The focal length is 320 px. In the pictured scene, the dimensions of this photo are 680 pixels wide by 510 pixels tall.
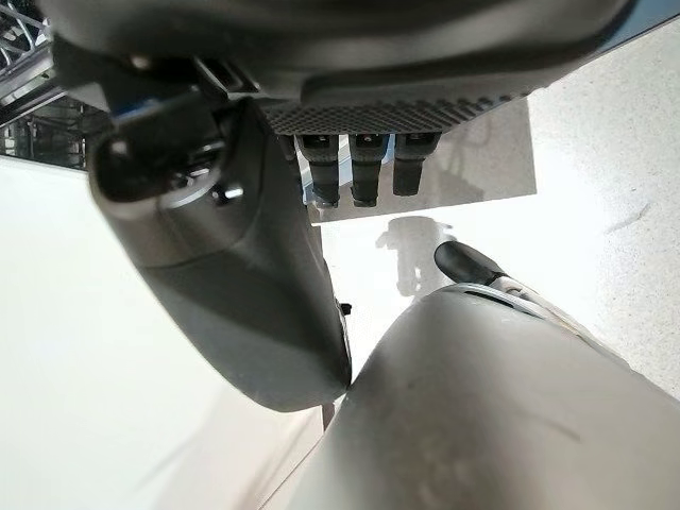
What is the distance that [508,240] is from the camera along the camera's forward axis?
64.2cm

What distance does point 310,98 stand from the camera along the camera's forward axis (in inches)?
2.31

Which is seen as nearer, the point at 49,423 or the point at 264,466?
the point at 49,423

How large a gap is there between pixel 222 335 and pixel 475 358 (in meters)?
0.060

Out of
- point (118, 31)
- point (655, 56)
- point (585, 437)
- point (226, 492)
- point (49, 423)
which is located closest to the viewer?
point (118, 31)

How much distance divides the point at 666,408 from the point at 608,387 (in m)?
0.018

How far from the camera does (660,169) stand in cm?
56.1

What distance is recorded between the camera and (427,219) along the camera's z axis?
691 millimetres

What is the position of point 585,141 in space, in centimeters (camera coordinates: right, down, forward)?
(45.7, -23.1, 59.4)

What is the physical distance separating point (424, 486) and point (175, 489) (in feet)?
1.259

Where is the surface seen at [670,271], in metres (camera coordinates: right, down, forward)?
(0.590, 0.009, 0.566)

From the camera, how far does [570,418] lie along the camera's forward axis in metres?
0.066

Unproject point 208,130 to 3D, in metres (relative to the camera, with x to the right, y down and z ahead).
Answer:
(-0.020, -0.021, 0.049)

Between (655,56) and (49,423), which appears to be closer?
(49,423)

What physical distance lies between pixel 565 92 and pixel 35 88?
77.5 centimetres

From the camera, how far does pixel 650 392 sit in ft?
0.278

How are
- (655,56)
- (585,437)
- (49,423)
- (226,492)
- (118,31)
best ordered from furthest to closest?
(655,56), (226,492), (49,423), (585,437), (118,31)

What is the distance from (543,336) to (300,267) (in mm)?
76

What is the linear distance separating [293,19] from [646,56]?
830 mm

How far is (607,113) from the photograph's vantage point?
1.910 feet

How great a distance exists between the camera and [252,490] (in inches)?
17.01

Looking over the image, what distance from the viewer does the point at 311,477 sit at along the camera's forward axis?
74 millimetres

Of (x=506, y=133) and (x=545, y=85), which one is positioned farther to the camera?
(x=506, y=133)
